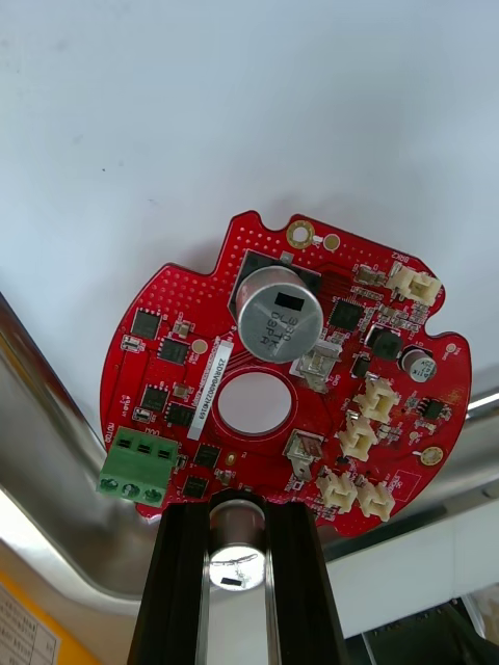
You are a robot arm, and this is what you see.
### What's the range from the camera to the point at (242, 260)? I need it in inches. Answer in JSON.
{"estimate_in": 3.7}

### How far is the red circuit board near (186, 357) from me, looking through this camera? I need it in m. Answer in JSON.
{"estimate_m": 0.100}

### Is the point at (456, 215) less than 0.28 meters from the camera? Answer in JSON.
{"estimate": true}

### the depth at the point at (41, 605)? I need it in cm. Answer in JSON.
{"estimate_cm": 17.4}

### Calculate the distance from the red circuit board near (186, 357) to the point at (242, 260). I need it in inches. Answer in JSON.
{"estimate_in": 1.1}

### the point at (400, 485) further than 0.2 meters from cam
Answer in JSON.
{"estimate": false}

